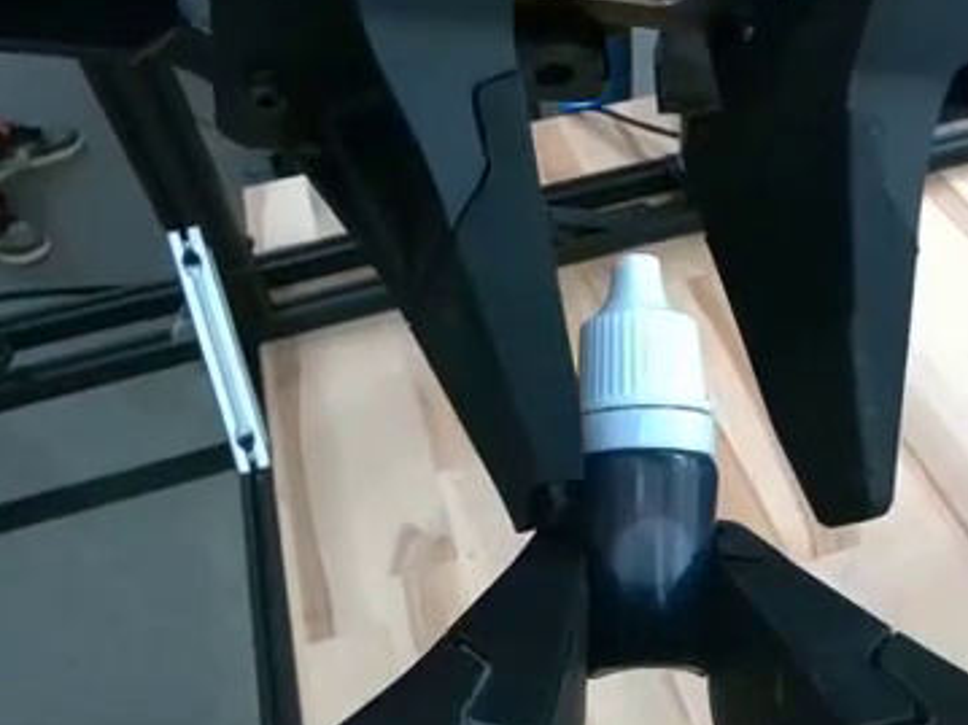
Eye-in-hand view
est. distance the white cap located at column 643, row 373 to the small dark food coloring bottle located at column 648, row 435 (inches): 0.3
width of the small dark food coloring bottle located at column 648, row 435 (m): 0.014
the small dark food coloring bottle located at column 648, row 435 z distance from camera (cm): 9.6
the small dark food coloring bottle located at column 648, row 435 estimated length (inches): 1.9
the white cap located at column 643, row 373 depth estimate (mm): 99
